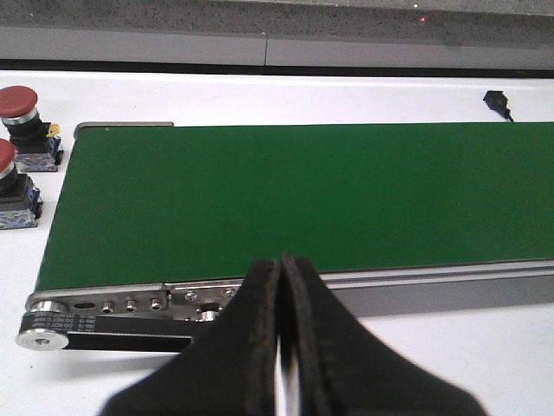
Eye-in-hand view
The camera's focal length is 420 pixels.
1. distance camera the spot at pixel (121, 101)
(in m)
0.484
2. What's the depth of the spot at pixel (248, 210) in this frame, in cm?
31.2
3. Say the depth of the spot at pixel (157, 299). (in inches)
10.5
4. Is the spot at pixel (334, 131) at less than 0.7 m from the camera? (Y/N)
Y
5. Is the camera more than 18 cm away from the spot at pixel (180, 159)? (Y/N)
Y
